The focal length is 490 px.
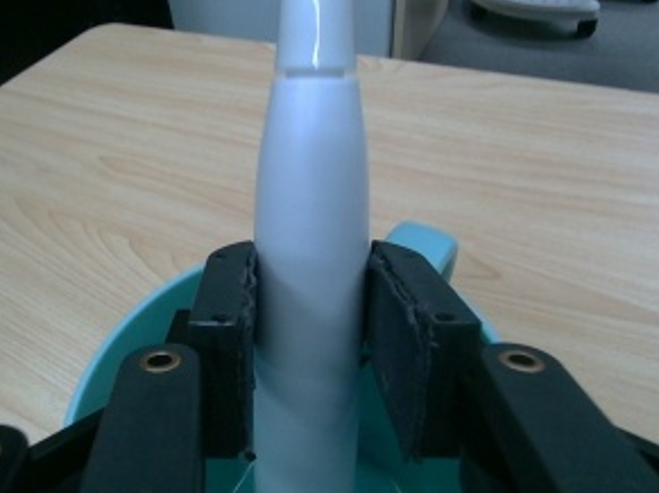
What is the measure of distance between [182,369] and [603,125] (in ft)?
1.071

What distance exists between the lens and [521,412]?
0.204 ft

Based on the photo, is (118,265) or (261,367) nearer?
(261,367)

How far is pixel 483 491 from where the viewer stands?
7.0 centimetres

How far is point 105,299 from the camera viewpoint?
0.233 metres

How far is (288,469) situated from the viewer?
95mm

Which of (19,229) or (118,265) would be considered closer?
(118,265)

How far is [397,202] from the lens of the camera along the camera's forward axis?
0.905ft

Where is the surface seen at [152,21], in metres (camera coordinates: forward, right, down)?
(1.290, -0.480, -0.613)

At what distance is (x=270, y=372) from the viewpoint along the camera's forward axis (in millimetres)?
94

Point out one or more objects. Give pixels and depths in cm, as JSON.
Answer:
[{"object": "glossy white handle", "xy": [311, 240], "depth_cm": 9.0}]

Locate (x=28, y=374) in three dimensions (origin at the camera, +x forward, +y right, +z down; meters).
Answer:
(0.205, -0.134, 0.057)

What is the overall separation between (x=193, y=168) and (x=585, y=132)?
239 millimetres

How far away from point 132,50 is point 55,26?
1032mm

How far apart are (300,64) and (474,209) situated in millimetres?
201

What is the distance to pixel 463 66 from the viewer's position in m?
1.516

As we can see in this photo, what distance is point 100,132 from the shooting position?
0.334 meters
